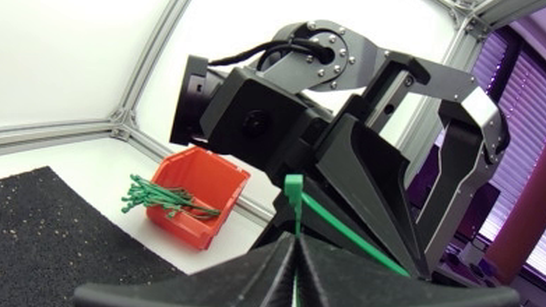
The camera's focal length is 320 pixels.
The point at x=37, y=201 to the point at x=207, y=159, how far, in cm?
roughly 39.1 cm
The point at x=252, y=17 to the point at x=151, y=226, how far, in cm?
roughly 57.0 cm
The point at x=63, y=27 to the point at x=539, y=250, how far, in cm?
roughly 384.5 cm
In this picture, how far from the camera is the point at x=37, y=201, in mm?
About 388 mm.
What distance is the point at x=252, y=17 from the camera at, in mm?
Somewhere near 779 mm.
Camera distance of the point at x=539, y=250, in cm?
Somewhere near 229.3 cm.
